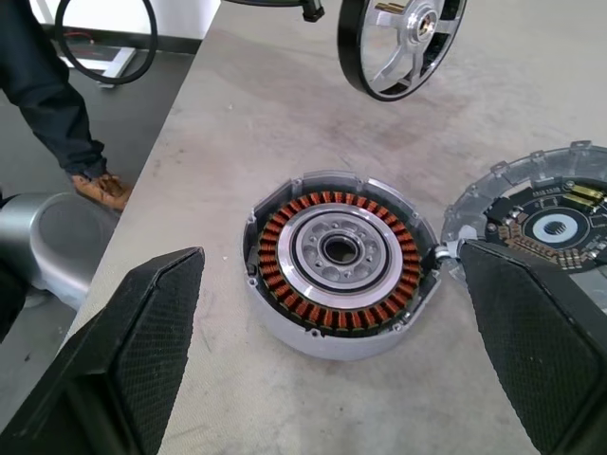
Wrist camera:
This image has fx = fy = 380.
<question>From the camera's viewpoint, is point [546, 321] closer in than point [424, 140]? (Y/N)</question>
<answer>Y</answer>
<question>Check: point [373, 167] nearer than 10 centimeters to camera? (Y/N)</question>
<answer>N</answer>
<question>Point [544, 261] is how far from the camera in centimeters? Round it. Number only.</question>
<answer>8</answer>
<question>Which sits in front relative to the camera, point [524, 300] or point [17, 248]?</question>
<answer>point [524, 300]</answer>
